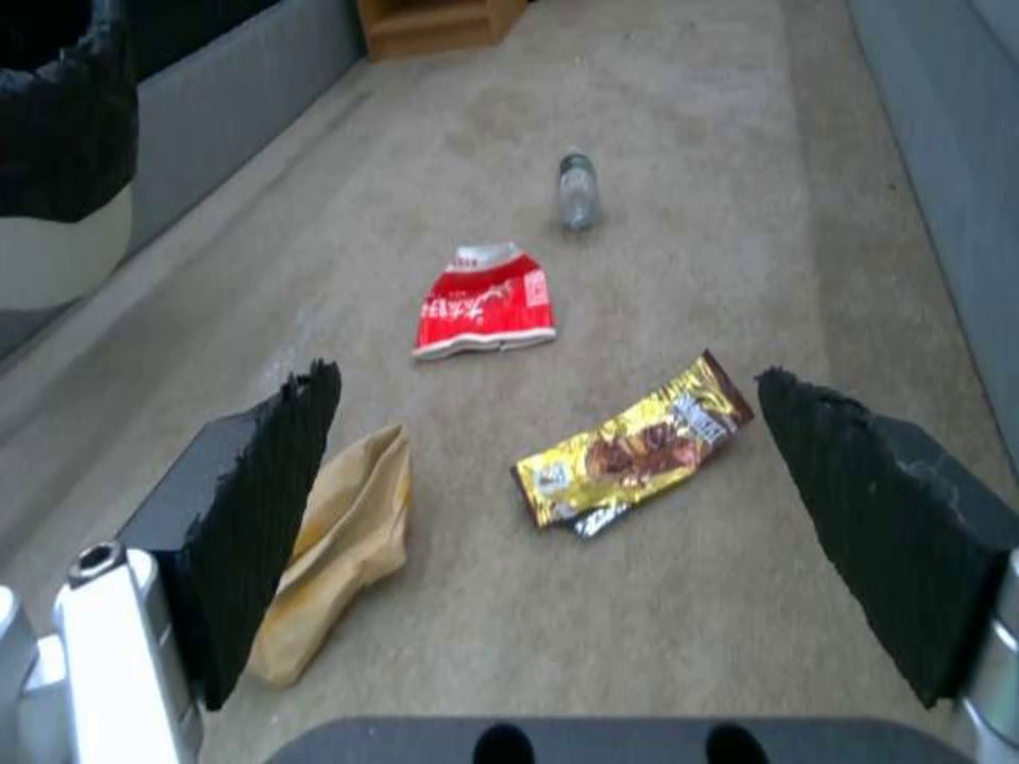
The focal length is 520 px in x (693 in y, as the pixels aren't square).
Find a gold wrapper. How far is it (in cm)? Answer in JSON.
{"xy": [632, 438], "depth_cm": 46.3}
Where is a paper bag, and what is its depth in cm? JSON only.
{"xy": [351, 533], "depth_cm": 40.9}
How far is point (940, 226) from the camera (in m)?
0.533
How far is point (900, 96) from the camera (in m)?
0.673
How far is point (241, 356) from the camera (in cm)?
68.9
